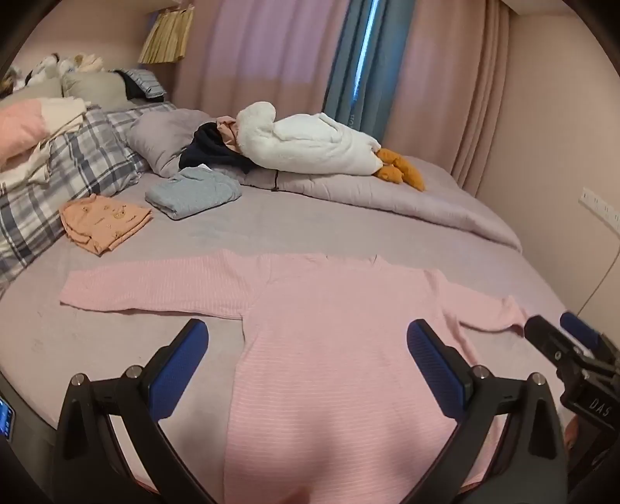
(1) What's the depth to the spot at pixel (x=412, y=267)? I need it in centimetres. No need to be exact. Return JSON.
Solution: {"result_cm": 50}
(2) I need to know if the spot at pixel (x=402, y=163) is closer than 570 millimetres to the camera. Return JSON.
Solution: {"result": false}
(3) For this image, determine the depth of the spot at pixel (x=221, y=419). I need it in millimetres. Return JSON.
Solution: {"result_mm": 190}
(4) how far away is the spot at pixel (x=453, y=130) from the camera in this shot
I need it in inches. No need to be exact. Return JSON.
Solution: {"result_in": 49}
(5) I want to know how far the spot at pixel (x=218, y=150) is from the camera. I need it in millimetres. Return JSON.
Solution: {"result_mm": 648}
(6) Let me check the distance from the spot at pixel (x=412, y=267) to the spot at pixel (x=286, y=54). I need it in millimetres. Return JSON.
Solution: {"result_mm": 1390}
